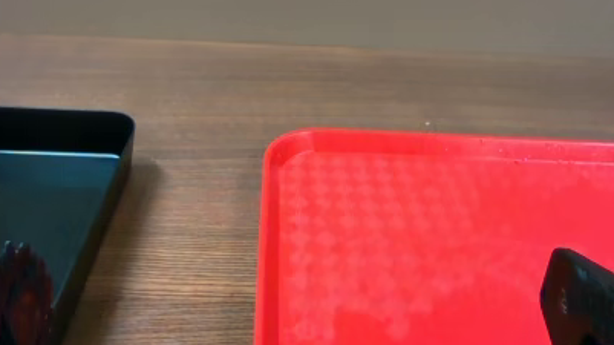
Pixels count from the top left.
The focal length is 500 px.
Does the black tray at x=17, y=167 lie closer than 180 mm to the tips of the claw?
nope
